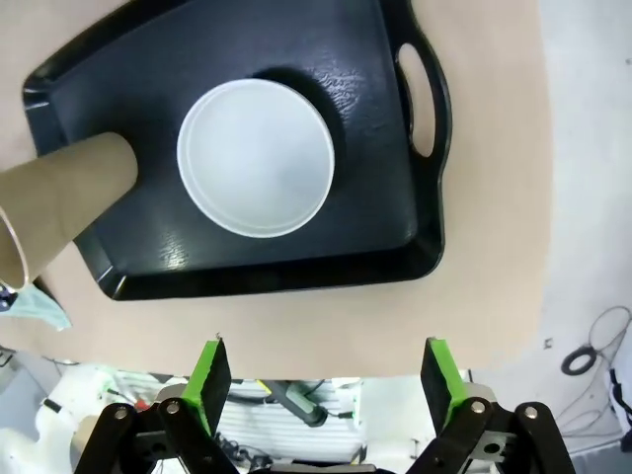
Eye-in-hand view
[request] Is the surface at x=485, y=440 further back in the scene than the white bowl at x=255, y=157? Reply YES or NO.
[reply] NO
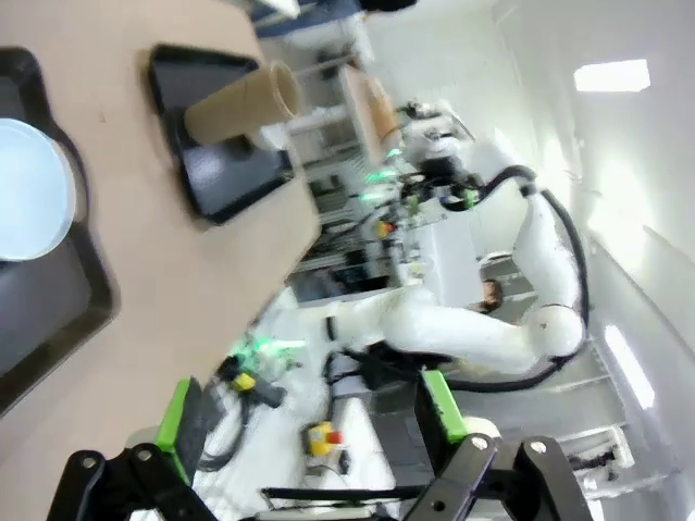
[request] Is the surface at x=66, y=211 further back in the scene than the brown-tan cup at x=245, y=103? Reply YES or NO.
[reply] NO
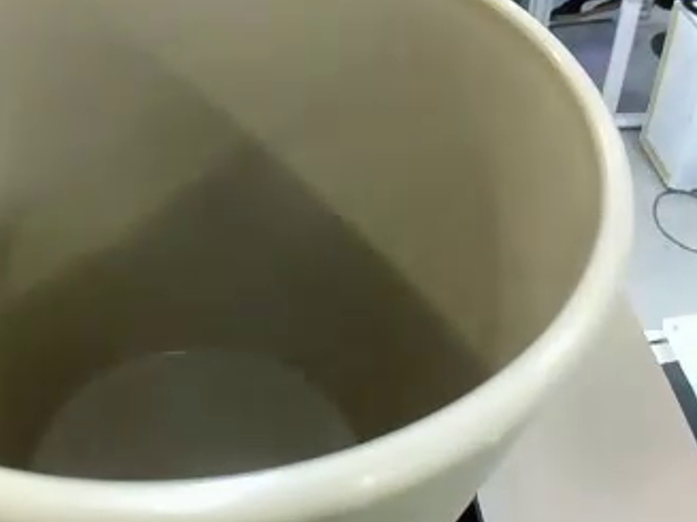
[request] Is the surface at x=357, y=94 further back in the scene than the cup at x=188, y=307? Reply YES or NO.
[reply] NO
